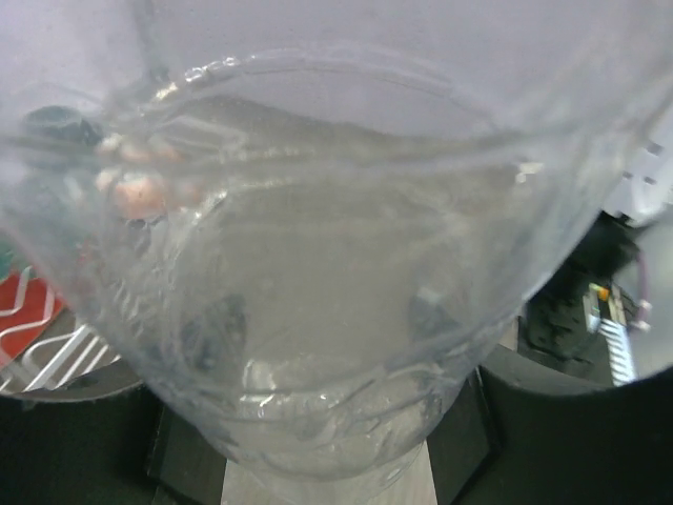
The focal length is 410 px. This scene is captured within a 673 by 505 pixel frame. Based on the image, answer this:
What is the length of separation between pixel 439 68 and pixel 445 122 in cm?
4.1

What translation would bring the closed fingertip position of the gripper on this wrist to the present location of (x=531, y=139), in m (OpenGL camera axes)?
(0.141, 0.100, -0.142)

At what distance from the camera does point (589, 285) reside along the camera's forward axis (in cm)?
48.2

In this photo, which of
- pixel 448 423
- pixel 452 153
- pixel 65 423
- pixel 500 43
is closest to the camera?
pixel 65 423

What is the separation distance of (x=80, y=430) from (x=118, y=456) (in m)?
0.01

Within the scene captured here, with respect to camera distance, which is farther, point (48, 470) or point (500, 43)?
point (500, 43)

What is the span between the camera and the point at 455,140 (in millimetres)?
270

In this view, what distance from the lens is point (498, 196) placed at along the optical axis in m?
0.27

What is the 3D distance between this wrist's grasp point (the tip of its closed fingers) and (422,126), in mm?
171

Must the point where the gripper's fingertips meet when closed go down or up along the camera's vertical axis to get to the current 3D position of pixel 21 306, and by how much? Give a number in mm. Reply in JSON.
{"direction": "down", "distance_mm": 28}

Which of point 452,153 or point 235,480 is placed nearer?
point 452,153

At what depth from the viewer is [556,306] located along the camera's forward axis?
19.27 inches

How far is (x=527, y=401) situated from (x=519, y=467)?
1.3 cm

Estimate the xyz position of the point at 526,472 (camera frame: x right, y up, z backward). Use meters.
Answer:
(0.031, -0.035, -0.066)

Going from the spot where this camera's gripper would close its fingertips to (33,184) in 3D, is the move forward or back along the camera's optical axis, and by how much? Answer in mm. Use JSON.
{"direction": "forward", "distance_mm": 59}

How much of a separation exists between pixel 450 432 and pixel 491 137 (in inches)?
9.01

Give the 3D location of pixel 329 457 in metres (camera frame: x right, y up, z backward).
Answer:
(-0.001, -0.033, -0.067)

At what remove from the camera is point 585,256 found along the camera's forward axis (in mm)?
424

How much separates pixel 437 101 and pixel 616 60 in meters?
0.15

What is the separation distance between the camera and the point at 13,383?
0.37m

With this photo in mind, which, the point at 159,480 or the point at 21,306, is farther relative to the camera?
the point at 21,306

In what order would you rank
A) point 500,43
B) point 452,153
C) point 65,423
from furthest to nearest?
point 500,43 → point 452,153 → point 65,423

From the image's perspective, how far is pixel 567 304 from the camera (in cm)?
49.2

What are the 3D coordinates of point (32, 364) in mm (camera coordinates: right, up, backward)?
(-288, -104, -385)

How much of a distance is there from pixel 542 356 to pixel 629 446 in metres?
0.46

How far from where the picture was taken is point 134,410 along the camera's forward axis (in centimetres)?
6.5

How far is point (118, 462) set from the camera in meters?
0.06
